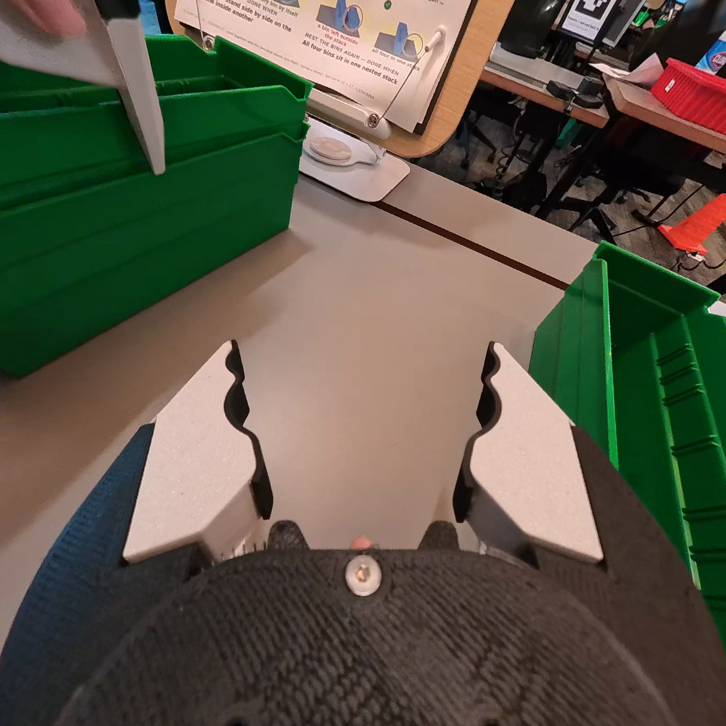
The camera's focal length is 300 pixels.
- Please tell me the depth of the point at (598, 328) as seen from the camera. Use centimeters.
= 20.7
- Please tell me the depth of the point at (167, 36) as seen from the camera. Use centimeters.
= 23.1
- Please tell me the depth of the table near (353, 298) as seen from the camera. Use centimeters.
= 30.7
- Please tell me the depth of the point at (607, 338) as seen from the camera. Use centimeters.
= 19.2
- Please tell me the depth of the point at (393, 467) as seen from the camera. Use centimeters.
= 22.0
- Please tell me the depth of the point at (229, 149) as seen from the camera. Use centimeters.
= 21.8
